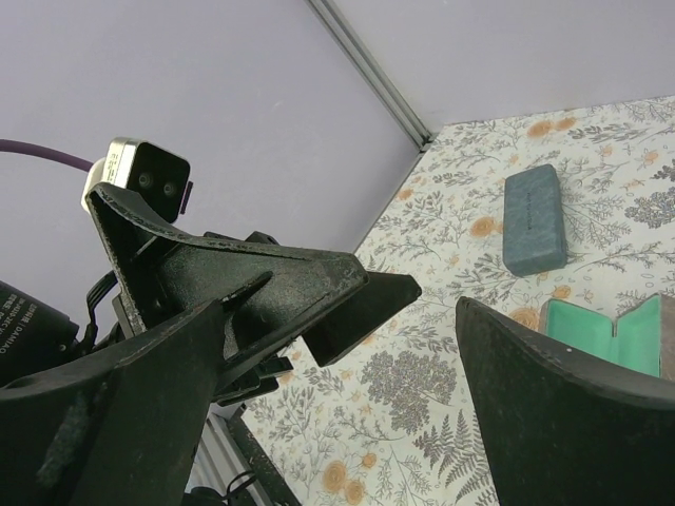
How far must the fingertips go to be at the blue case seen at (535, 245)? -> 41.8 cm.
